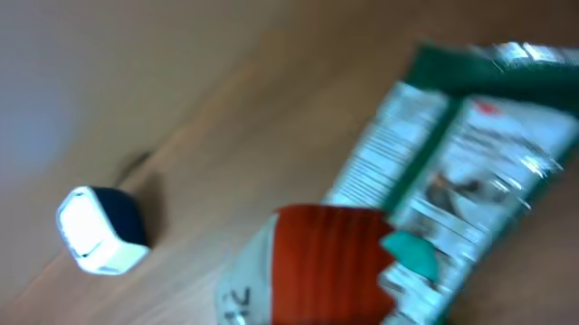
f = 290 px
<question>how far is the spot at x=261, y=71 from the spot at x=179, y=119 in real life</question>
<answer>6.5 inches</answer>
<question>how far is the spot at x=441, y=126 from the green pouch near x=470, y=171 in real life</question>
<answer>1.8 inches</answer>
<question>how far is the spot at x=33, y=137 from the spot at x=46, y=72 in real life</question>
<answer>4.5 inches</answer>
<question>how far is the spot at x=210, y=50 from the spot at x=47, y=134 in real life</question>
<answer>9.8 inches</answer>
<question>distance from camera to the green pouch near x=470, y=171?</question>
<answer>7.9 inches</answer>
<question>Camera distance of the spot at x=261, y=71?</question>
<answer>15.3 inches</answer>
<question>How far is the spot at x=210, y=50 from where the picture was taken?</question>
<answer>15.2 inches</answer>
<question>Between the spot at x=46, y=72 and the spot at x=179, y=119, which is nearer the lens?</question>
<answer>the spot at x=46, y=72</answer>
